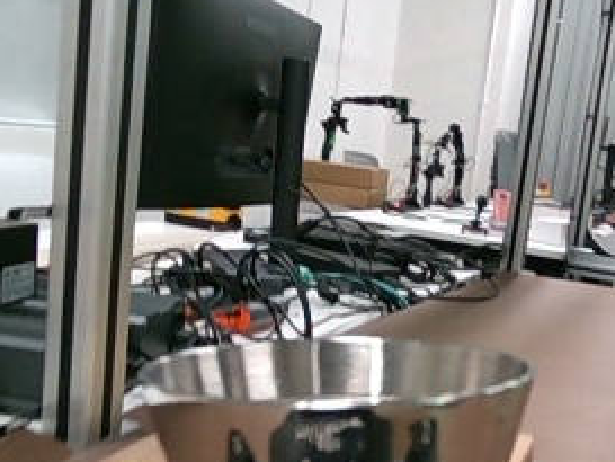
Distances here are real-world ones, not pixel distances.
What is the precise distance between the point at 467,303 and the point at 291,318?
14.19 inches

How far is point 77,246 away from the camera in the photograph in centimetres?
58.1

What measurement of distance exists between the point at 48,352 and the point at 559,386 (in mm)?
525

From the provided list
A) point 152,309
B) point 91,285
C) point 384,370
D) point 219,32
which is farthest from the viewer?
point 219,32

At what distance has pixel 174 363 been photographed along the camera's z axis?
5.12 inches

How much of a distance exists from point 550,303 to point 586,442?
0.692m

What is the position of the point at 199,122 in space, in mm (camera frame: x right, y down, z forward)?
(-140, -142, 1210)

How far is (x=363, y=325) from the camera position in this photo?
110.2 cm

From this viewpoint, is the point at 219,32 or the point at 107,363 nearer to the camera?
the point at 107,363

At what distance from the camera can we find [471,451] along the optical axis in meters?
0.095

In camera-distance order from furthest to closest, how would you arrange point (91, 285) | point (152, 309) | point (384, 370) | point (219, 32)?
point (219, 32)
point (152, 309)
point (91, 285)
point (384, 370)

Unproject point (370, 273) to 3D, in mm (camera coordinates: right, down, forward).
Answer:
(99, 67, 1336)

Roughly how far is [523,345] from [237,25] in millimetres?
594

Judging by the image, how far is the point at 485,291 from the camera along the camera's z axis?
4.669ft

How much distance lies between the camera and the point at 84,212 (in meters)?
0.577

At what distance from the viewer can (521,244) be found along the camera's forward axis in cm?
166.8

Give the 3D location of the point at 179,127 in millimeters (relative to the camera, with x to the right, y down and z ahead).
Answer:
(-160, -130, 1164)

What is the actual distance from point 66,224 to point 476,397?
1.697 ft

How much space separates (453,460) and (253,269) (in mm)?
995

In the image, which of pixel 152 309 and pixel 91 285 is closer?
pixel 91 285

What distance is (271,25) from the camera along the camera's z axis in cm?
136.4

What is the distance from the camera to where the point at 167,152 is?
115.2cm
